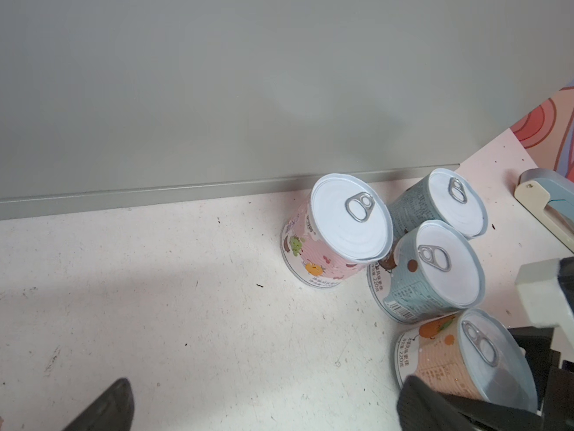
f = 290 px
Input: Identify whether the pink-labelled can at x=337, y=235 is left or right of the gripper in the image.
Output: Right.
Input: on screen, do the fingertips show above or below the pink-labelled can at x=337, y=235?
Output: Below.
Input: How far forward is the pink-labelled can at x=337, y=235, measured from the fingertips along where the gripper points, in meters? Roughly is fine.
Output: ~0.13 m.
